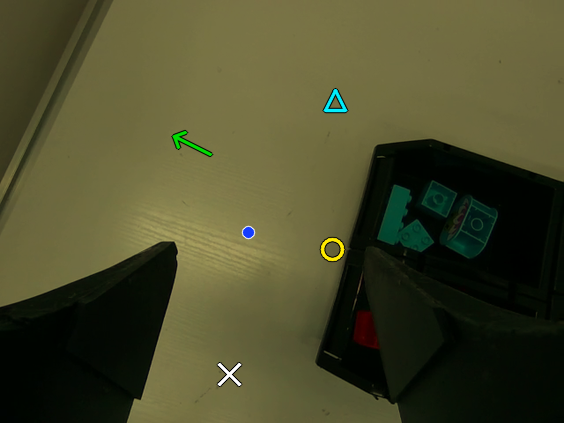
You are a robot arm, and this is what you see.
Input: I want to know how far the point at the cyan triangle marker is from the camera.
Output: Around 42.0 centimetres.
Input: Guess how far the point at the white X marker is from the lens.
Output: Around 35.9 centimetres.
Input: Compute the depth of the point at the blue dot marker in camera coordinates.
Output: Around 38.5 centimetres.
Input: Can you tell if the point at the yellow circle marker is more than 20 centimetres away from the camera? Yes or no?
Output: Yes.
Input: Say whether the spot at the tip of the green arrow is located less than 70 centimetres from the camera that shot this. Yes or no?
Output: Yes.
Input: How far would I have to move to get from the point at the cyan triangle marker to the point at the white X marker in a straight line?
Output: Around 33.3 centimetres.
